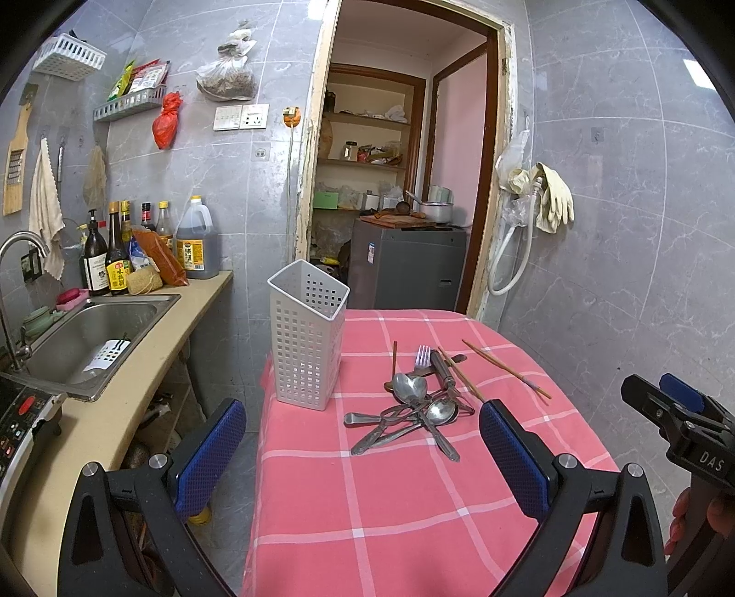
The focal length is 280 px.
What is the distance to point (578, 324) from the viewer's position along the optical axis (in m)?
0.708

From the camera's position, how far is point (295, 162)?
741 mm

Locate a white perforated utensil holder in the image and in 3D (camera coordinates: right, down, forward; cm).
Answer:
[307,333], at (-6.1, 1.5, 30.6)

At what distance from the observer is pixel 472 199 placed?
1337 mm

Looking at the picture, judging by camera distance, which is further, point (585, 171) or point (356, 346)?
point (585, 171)

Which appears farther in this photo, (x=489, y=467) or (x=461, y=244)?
(x=461, y=244)

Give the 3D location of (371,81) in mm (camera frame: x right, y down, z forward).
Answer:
(64, -1805, 1581)

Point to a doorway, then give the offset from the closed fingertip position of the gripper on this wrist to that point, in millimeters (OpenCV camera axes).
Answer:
[400, 184], offset (291, -1103, 1914)

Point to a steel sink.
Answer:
(92, 340)

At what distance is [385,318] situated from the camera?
0.586m

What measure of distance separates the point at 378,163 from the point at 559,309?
1704mm

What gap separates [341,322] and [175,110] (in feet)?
2.788

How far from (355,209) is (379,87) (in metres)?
1.065

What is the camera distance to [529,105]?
2.392 feet

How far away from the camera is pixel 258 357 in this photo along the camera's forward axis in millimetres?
983

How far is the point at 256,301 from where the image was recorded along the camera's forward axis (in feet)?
2.938

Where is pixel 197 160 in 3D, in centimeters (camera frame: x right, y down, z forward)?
(-50.5, -48.8, 65.5)

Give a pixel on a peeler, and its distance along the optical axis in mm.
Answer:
(442,370), 438 mm

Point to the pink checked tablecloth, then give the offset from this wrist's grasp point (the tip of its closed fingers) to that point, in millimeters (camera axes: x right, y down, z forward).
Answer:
(391, 505), offset (27, 142, 96)

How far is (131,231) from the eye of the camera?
1.899 feet

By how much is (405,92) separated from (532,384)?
2316mm

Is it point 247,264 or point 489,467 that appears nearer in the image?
point 489,467
